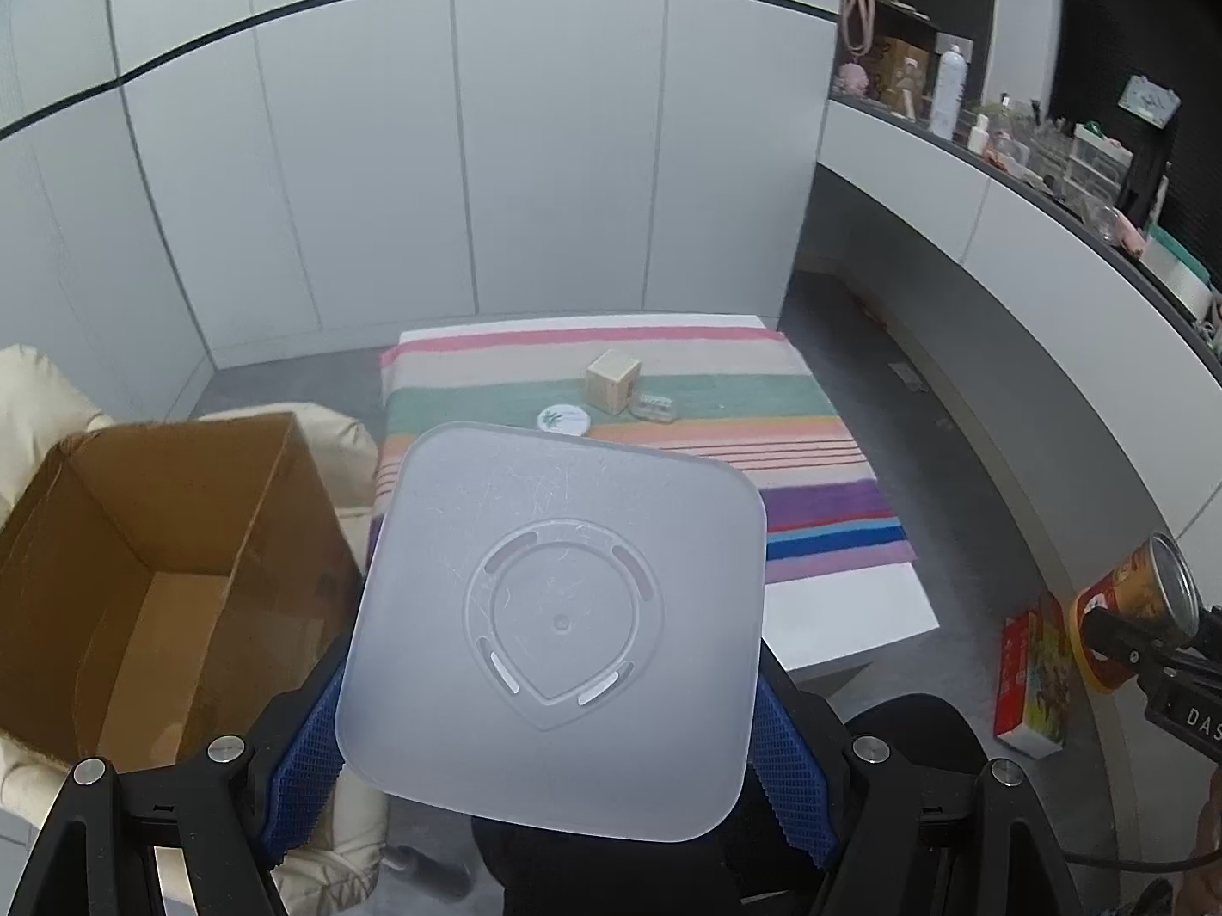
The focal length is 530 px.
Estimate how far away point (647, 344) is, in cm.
68.6
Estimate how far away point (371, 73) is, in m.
0.86
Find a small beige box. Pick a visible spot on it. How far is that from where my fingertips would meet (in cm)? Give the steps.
Where the fingertips would meet: at (544, 641), depth ≈ 13.1 cm
Small beige box: at (613, 372), depth ≈ 56.4 cm
Ahead = object depth - fingertip depth = 56.4 - 13.1 = 43.3 cm
Right of the fingertips ≈ 7.5 cm
Down from the fingertips ≈ -17.8 cm
Distance = √(ahead² + right² + down²) = √(43.3² + 7.5² + (-17.8)²) = 47.4 cm
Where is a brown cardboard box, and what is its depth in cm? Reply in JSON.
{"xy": [168, 579], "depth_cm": 49.4}
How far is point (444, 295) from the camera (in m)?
1.36
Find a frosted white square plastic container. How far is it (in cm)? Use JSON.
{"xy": [555, 652], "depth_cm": 9.6}
